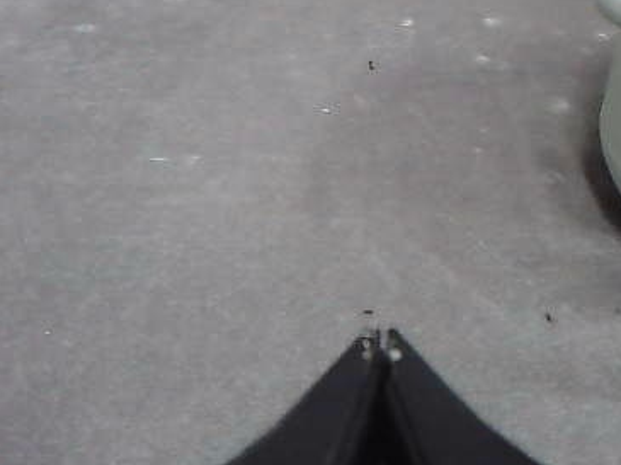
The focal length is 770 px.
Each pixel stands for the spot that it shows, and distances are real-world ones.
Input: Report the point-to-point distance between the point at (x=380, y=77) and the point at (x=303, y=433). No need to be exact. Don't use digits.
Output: Forty-two centimetres.
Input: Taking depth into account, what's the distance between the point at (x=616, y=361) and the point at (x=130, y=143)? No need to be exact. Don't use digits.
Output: Twenty-eight centimetres.
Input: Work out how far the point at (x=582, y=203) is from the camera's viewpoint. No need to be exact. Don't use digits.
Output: Thirty-six centimetres.
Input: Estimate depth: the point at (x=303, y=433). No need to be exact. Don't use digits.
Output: Ten centimetres.
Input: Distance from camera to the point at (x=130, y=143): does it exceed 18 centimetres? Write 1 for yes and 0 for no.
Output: 1
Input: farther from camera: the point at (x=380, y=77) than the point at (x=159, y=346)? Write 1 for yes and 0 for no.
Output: 1
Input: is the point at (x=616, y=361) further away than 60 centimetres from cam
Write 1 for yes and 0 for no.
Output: 0
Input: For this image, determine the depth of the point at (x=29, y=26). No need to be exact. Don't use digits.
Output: Fifty-nine centimetres.
